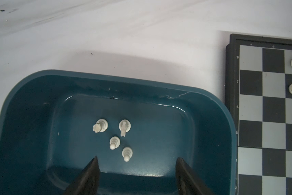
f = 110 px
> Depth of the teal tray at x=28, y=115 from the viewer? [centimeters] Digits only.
13.8
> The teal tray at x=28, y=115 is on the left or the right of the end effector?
left
